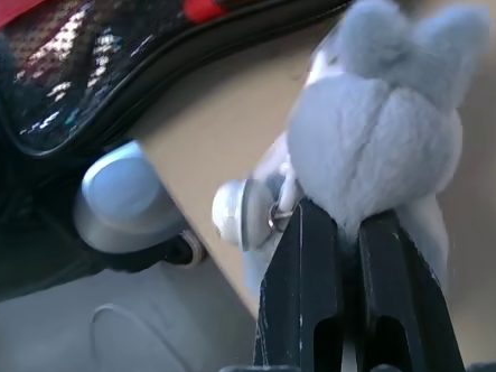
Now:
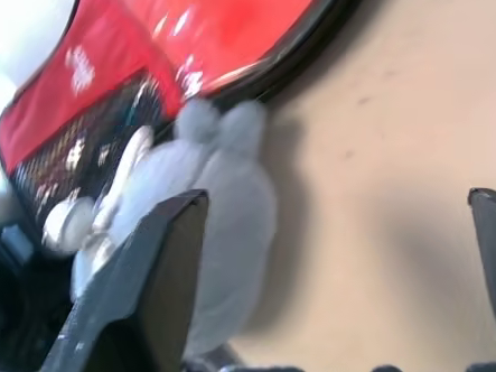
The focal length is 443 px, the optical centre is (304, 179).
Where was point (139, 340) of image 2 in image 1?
on the gripper
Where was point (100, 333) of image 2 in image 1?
on the gripper
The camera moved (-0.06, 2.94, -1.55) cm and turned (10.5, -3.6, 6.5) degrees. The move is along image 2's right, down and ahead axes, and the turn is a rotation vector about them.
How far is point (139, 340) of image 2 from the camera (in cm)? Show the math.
Same point in image 1: it moves with the camera, so can't triangulate
Estimated depth ~ 7.6 cm
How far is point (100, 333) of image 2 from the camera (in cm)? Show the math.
Same point in image 1: it moves with the camera, so can't triangulate
Estimated depth ~ 7.1 cm
